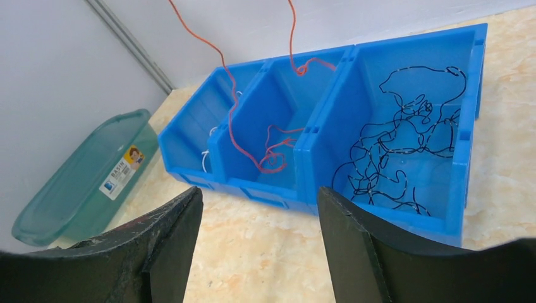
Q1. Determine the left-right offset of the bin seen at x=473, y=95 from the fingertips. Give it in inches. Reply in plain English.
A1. Around 7.6 inches to the right.

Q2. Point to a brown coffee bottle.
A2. I can't find the brown coffee bottle in this picture.

